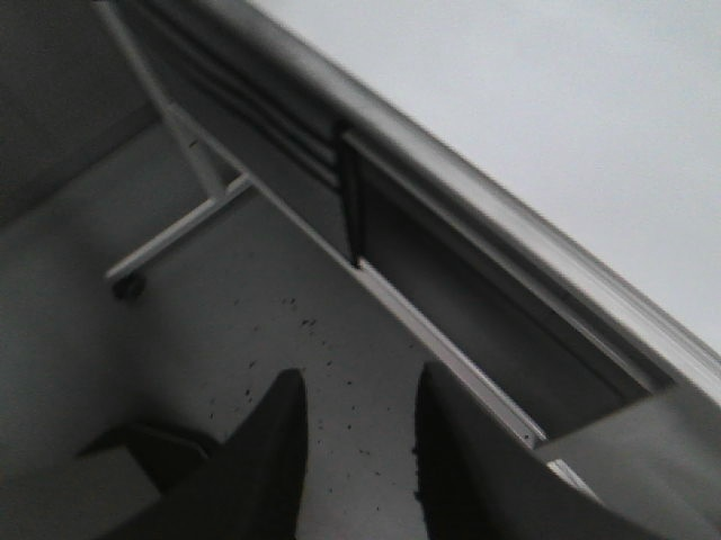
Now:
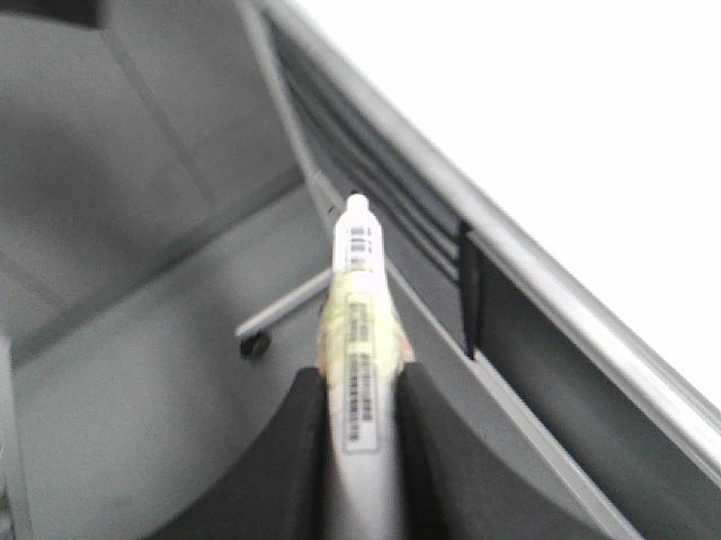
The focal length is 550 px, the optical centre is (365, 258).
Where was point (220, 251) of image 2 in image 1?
[72, 199]
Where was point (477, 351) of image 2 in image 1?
[361, 259]
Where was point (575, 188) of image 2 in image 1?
[438, 64]
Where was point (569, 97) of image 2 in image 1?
out of view
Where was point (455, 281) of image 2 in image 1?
[336, 188]
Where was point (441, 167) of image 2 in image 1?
[311, 58]
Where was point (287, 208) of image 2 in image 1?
[144, 146]
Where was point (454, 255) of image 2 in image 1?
[332, 161]
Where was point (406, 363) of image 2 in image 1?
moved
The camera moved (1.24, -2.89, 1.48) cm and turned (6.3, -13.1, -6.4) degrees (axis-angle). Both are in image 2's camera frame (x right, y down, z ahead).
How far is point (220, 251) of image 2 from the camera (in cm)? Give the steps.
Match in image 1: (72, 199)
Lens distortion: small
With the camera's turn undone = (72, 199) rotated by (-6.3, 13.1, 6.4) degrees = (224, 240)
Parallax in y = 240 − 251 = -11 px
Pixels from centre = 240 − 258 = -18 px
Depth = (focal length × move down − pixels from centre × move ahead) ÷ parallax = (550 × (-2.89) − (-18) × 1.48) ÷ (-11) = (-1589.5 − (-26.64)) ÷ (-11) = -1562.86 ÷ (-11) = 142.1 cm
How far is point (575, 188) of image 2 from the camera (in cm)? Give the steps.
Match in image 1: (438, 64)
Lens distortion: small
With the camera's turn undone = (438, 64) rotated by (-6.3, 13.1, 6.4) degrees = (587, 137)
Parallax in y = 137 − 188 = -51 px
Pixels from centre = 137 − 258 = -121 px
Depth = (focal length × move down − pixels from centre × move ahead) ÷ parallax = (550 × (-2.89) − (-121) × 1.48) ÷ (-51) = (-1589.5 − (-179.08)) ÷ (-51) = -1410.42 ÷ (-51) = 27.7 cm
